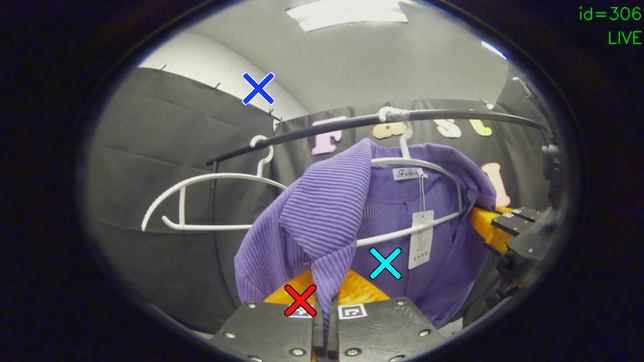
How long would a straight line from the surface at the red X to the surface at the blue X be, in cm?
216 cm
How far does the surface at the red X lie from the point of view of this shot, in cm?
7 cm
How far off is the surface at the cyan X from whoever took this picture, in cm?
17 cm
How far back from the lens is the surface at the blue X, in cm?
154 cm
